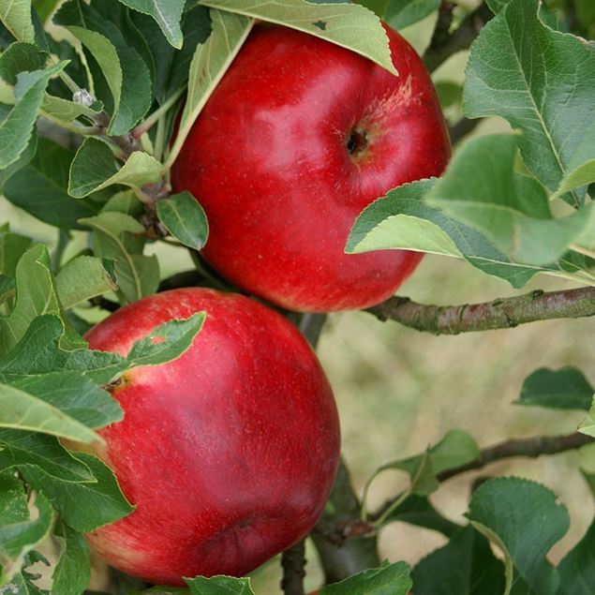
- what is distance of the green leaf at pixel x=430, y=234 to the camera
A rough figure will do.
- Its depth is about 36 cm.
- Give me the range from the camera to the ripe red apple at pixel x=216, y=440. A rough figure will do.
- I'd say 40 cm.
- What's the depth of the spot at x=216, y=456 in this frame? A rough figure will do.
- 40 cm from the camera.
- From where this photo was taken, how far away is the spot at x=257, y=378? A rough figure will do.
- Roughly 41 cm.
